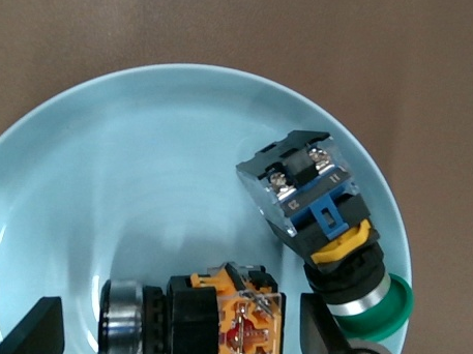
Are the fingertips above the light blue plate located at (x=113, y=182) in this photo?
no
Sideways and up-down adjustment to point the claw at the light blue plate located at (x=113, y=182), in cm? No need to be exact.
3 to the left, 5 up
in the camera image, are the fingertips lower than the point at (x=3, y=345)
no
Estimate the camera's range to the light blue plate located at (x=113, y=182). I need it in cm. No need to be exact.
16
